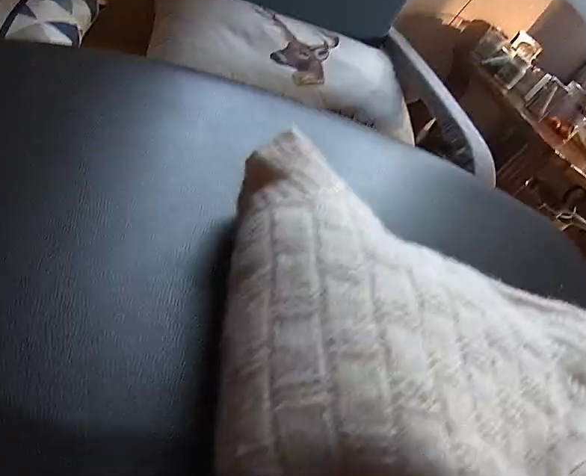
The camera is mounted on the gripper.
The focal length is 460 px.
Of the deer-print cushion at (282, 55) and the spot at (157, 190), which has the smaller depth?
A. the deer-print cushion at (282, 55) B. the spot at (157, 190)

B

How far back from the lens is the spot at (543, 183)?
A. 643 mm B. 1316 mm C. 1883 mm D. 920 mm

B

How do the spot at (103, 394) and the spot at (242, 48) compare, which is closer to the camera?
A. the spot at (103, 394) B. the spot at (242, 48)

A

